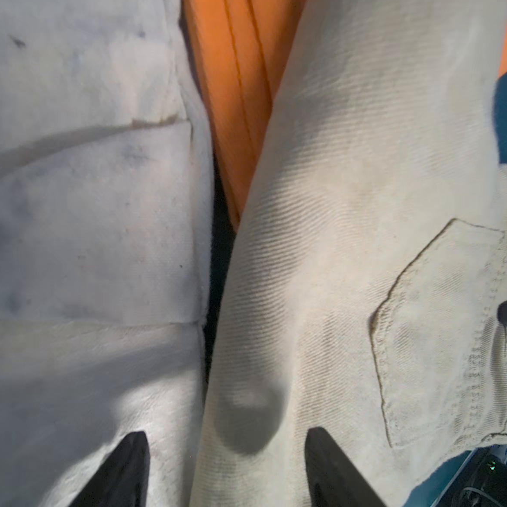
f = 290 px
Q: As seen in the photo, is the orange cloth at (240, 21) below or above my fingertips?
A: In the photo, the orange cloth at (240, 21) is above the fingertips.
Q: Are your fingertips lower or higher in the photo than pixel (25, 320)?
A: In the photo, the fingertips appear lower than pixel (25, 320).
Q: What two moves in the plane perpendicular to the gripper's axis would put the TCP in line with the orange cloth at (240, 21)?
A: Move the gripper 0.3 cm right and 10.8 cm up.
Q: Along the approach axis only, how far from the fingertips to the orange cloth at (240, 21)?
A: 5.3 cm ahead.
